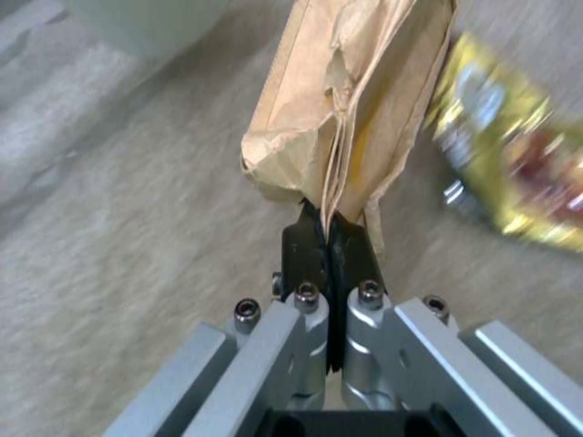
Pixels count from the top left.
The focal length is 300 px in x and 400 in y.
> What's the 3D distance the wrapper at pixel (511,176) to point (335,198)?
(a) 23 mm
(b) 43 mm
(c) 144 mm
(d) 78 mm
(c)
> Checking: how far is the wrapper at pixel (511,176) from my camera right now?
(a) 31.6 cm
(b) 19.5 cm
(b)
